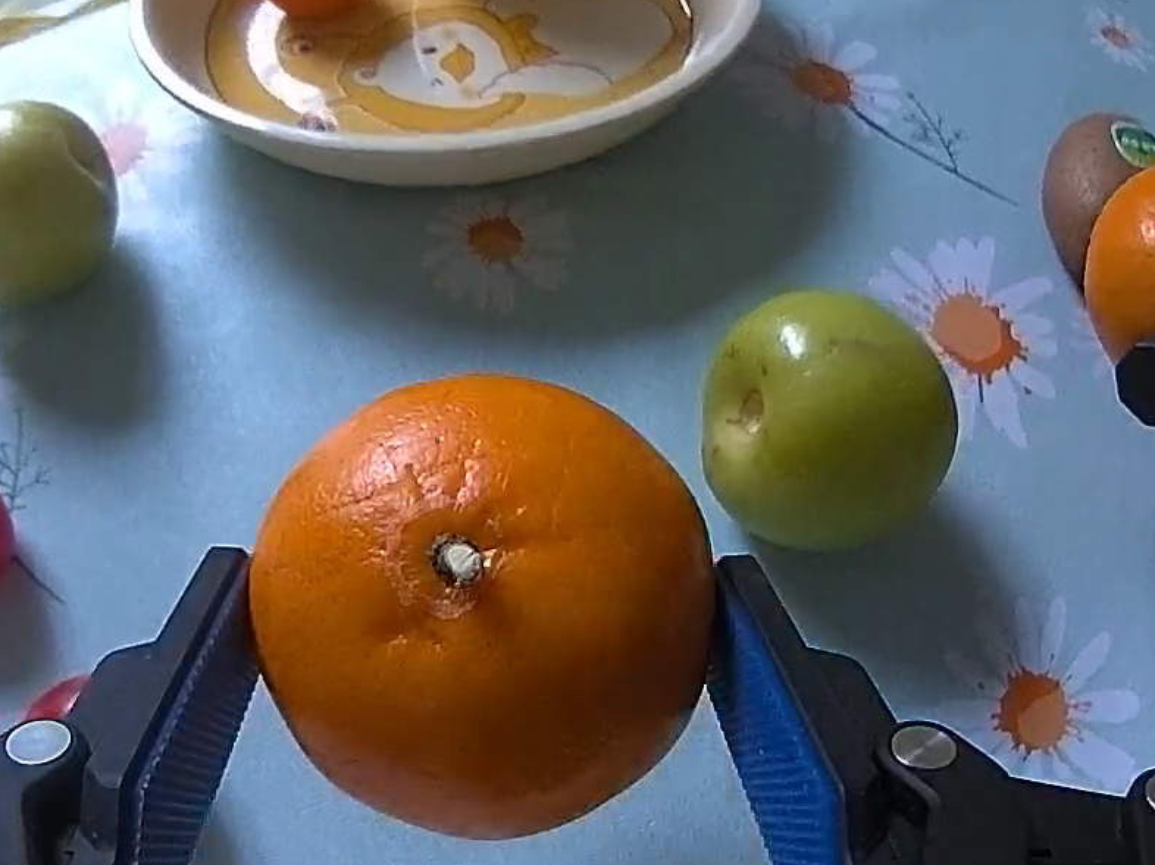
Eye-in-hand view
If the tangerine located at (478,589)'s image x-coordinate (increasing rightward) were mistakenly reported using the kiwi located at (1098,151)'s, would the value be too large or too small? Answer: too large
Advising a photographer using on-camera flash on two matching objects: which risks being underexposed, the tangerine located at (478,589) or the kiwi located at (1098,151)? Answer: the kiwi
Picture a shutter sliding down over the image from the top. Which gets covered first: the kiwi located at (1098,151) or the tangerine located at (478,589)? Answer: the kiwi
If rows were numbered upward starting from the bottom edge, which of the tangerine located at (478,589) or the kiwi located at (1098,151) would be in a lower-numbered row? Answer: the tangerine
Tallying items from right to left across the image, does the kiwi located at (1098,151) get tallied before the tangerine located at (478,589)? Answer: yes
